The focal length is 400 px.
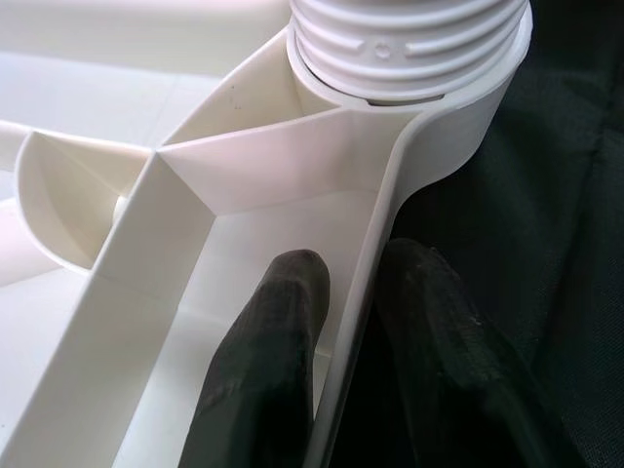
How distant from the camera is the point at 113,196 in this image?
137 millimetres

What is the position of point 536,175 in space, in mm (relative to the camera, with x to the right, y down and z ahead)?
(64, -18, 121)

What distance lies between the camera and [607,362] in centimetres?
9.6

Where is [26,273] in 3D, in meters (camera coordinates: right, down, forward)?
(-0.108, 0.014, 0.143)

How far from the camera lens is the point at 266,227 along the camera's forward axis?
0.439 ft

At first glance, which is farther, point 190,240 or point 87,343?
point 190,240

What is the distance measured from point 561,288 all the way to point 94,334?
119mm

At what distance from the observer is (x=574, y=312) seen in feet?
0.334

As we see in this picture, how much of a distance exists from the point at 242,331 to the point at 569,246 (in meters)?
0.092

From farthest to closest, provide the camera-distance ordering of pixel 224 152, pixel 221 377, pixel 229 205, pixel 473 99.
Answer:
pixel 229 205 → pixel 224 152 → pixel 473 99 → pixel 221 377

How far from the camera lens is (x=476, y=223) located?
0.118 m

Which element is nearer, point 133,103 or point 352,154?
point 352,154

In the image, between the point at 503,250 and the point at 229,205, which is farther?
the point at 229,205

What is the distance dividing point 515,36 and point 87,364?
0.127 metres

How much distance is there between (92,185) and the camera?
131 millimetres

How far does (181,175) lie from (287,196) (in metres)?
0.033

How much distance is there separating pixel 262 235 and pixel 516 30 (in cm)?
8.9

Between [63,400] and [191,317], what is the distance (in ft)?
0.127

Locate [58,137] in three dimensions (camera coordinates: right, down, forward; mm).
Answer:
(-79, -29, 117)

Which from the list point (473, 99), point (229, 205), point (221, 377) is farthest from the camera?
point (229, 205)

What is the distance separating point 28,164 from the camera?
11.5 centimetres

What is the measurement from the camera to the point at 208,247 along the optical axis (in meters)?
0.136

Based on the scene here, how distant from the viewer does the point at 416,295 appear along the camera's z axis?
2.77 inches
